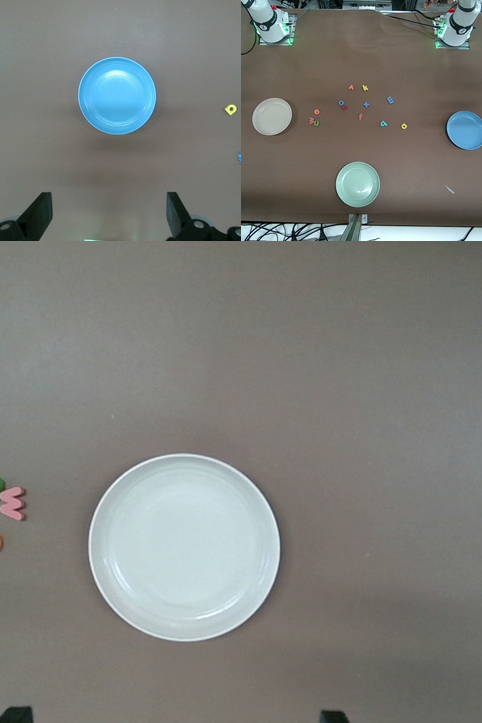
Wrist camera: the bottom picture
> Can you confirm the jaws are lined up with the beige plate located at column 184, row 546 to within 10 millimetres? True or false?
false
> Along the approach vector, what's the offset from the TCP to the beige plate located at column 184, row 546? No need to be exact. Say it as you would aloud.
three hundred sixty-five millimetres
